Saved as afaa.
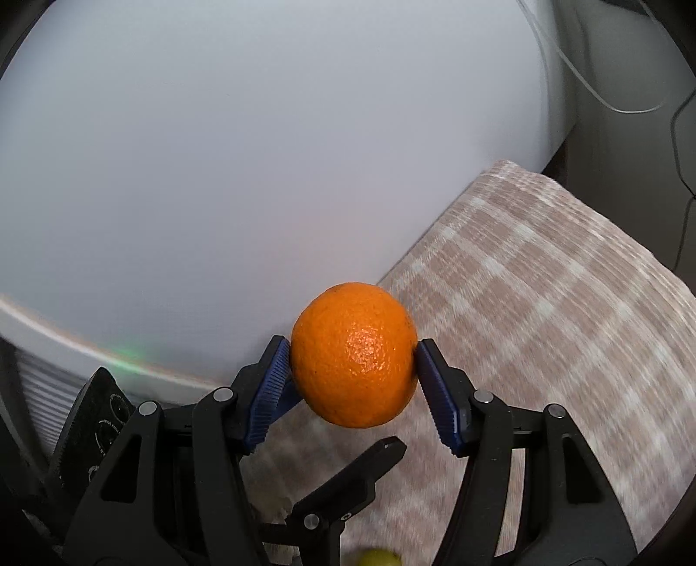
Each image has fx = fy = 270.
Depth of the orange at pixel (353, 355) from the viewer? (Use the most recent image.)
around 10.6 cm
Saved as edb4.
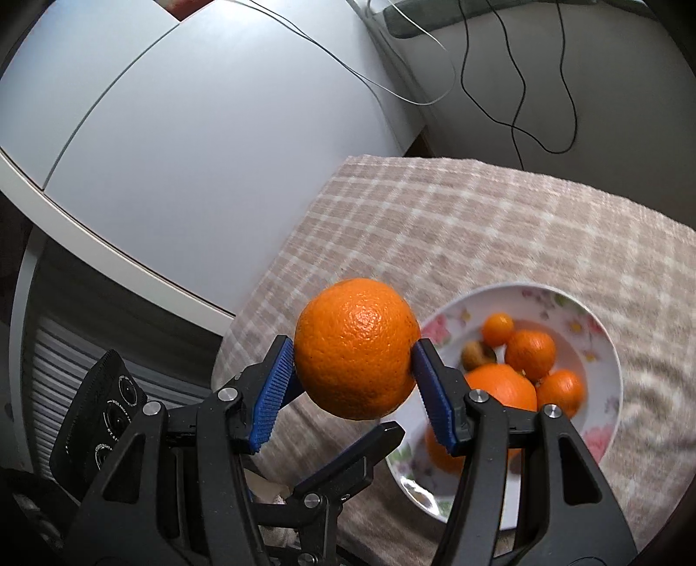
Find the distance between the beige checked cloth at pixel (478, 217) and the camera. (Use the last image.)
around 25.0 cm
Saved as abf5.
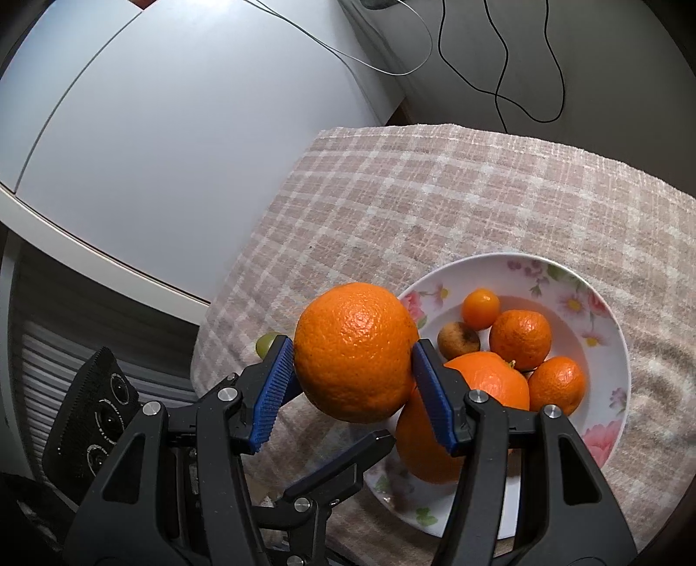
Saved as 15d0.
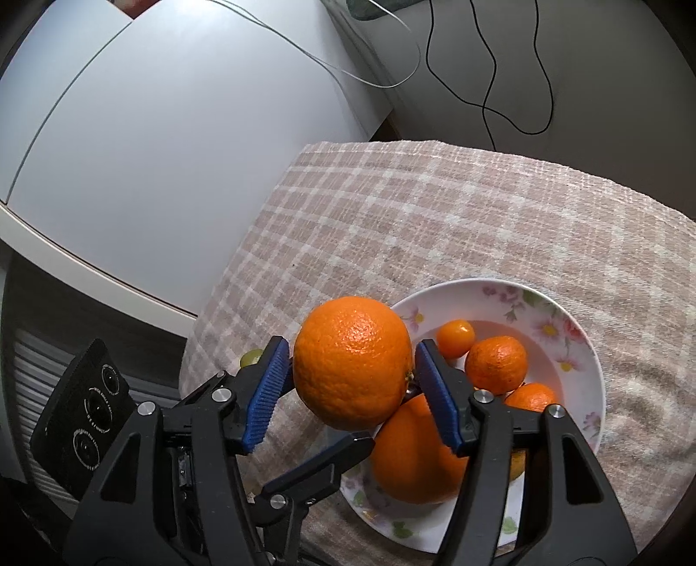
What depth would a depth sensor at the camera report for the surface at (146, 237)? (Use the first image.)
around 13.2 cm
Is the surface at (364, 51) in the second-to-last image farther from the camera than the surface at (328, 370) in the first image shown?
yes
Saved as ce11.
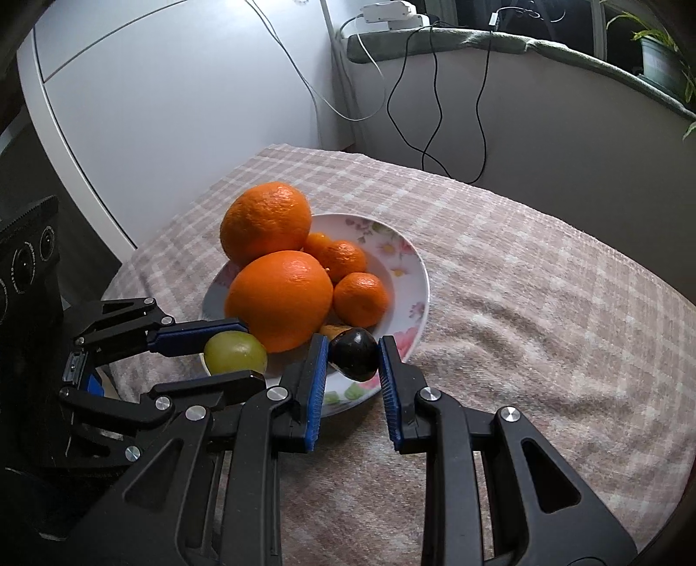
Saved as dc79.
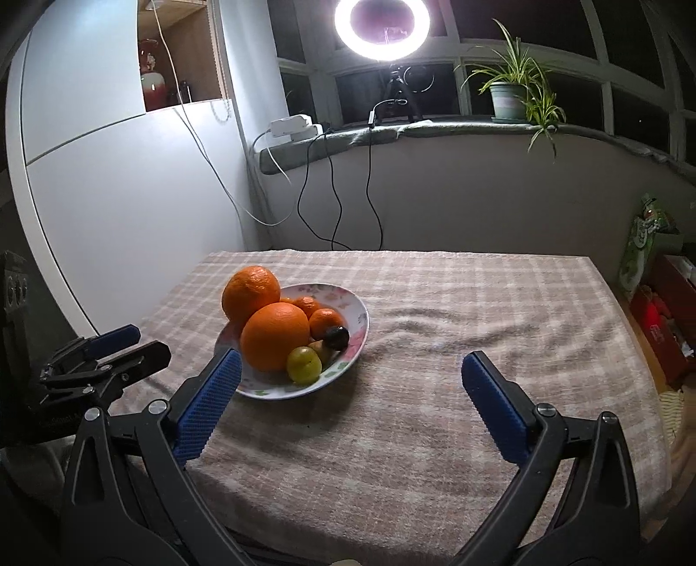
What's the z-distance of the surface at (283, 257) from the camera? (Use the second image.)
around 41.4 cm
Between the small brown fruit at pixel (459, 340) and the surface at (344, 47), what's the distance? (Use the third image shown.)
around 55.3 cm
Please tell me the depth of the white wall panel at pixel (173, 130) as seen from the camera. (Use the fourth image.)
around 27.8 cm
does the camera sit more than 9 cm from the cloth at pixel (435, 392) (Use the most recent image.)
yes
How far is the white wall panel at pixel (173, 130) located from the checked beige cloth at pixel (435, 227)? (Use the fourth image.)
around 36.8 cm
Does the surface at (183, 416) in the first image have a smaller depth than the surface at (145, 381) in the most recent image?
yes
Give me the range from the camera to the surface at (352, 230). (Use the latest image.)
around 74.9 cm
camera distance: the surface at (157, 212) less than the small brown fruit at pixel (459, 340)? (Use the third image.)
no
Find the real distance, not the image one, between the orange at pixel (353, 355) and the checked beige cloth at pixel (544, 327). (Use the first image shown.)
around 11.5 cm
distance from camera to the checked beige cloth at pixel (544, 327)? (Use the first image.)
around 12.5 cm
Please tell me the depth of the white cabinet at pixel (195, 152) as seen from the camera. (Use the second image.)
around 31.0 cm
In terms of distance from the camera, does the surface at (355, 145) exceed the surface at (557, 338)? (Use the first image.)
yes
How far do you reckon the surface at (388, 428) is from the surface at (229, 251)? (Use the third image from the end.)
around 38.7 cm
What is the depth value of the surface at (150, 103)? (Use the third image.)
around 23.0 cm
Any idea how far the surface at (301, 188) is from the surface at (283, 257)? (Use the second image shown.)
around 12.9 cm
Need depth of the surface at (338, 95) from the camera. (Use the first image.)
around 13.8 cm
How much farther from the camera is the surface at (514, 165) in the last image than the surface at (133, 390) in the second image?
40.9 cm
